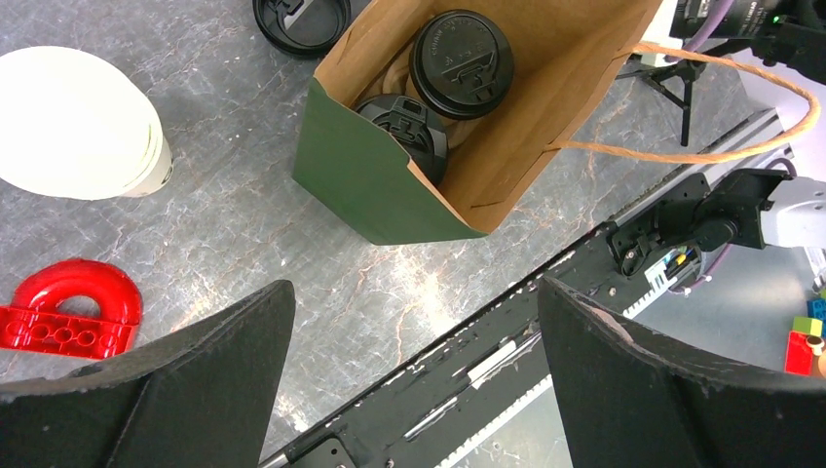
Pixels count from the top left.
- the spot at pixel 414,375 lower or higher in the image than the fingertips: Lower.
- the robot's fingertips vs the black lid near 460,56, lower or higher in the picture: Lower.
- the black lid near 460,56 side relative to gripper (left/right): Right.
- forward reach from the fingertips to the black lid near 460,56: 9.9 in.
